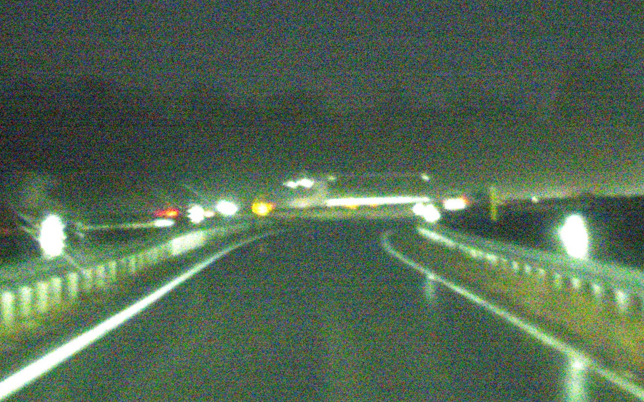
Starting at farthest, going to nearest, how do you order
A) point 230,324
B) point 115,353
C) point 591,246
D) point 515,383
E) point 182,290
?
1. point 182,290
2. point 591,246
3. point 230,324
4. point 115,353
5. point 515,383

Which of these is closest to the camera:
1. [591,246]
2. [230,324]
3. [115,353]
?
[115,353]

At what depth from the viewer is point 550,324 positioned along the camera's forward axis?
17.2m

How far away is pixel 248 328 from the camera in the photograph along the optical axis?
53.1ft

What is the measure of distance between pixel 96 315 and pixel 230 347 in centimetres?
447

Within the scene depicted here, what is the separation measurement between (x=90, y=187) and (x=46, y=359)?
6.72 m

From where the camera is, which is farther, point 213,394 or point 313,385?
point 313,385

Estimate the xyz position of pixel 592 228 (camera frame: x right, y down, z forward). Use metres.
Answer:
(3.80, 0.39, 18.64)

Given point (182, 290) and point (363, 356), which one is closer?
point (363, 356)

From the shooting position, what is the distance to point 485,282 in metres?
25.1

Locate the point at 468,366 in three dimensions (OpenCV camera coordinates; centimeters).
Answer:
(139, 157, 1263)

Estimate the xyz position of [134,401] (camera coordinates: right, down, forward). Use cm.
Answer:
(-147, 156, 1038)

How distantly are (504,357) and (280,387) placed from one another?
320cm

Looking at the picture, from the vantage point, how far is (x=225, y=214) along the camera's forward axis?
42.4 meters

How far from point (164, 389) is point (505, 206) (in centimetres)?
3888

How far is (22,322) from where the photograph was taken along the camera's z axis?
1581 cm

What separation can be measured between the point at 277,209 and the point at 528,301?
43915 mm

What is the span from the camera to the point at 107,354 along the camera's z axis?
13251mm

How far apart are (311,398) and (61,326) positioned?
664cm

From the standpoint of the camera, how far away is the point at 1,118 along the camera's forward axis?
92.1ft

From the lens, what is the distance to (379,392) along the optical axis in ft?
35.4

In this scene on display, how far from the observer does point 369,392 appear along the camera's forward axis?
10.9 metres

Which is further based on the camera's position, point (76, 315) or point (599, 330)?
point (76, 315)
